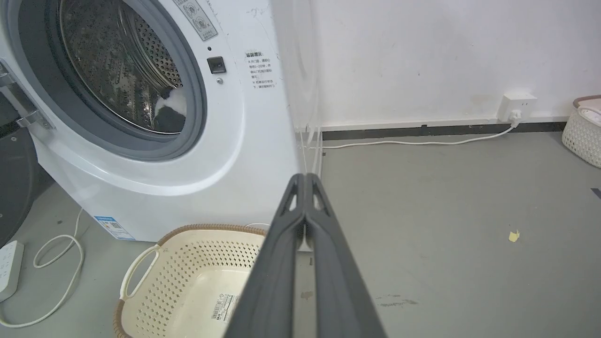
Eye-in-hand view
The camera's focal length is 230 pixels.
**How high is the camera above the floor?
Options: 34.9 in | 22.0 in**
22.0 in

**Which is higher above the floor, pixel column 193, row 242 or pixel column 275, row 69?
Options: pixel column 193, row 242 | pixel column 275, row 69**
pixel column 275, row 69

